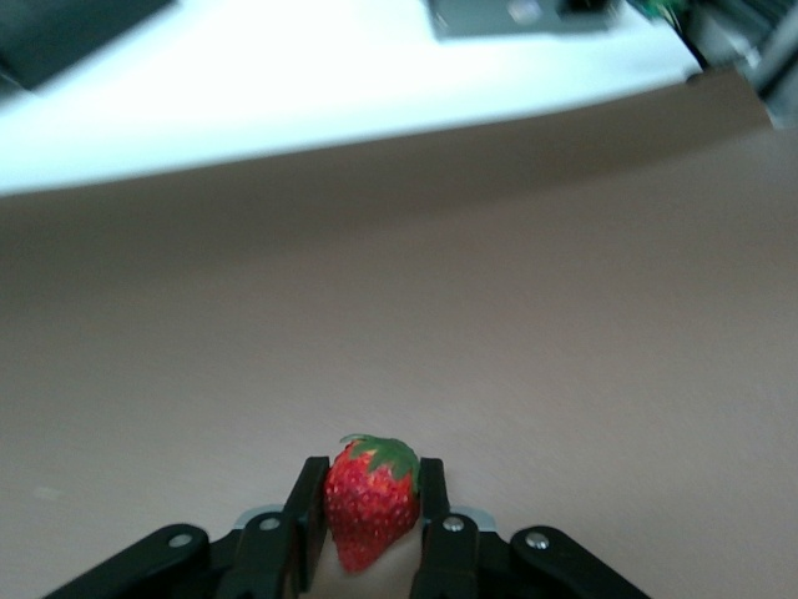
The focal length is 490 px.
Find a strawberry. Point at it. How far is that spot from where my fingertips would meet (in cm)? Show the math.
Where the fingertips would meet: pixel (372, 487), depth ≈ 16.4 cm
Strawberry: pixel (370, 503), depth ≈ 14.0 cm
Forward = object depth − fingertip depth = 14.0 − 16.4 = -2.4 cm
Right of the fingertips ≈ 0.1 cm
Down from the fingertips ≈ -0.5 cm
Distance = √(forward² + right² + down²) = √((-2.4)² + 0.1² + (-0.5)²) = 2.5 cm
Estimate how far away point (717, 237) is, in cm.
22.7
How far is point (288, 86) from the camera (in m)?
0.27
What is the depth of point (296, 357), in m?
0.19
